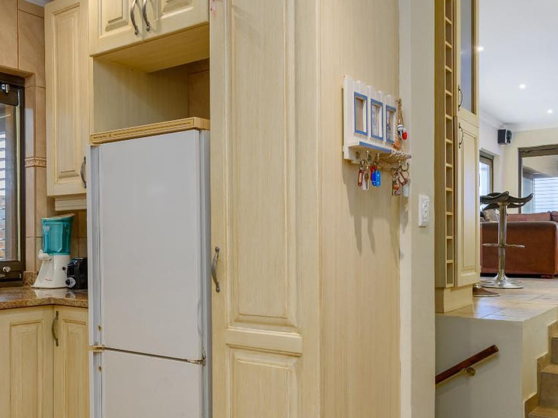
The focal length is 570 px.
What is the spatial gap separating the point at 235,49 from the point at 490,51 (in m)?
5.02

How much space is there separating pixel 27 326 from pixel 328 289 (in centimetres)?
159

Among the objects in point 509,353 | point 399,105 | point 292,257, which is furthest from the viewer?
point 509,353

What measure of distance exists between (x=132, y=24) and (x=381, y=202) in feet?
4.09

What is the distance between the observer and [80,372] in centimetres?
260

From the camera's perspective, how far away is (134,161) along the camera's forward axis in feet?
7.46

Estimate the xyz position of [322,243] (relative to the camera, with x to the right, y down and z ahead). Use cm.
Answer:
(14, 11, 176)

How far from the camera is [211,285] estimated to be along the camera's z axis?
80.6 inches

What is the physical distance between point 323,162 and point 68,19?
2.05 m

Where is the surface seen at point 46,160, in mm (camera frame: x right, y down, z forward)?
(-1258, -251, 3286)

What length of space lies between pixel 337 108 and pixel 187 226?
675mm

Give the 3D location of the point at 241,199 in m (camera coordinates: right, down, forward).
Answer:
(-0.12, -0.03, 1.97)

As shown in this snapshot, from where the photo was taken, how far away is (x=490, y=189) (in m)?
9.83

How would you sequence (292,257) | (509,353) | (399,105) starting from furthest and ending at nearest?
(509,353), (399,105), (292,257)

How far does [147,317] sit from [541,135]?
362 inches

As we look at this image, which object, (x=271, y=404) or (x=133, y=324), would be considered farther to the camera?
(x=133, y=324)

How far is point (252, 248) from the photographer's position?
76.0 inches

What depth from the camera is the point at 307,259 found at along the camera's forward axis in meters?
1.77

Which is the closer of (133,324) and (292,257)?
(292,257)

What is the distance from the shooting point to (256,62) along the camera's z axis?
196cm

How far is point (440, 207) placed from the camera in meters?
2.84

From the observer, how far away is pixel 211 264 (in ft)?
6.67

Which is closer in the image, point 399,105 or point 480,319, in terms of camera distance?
point 399,105
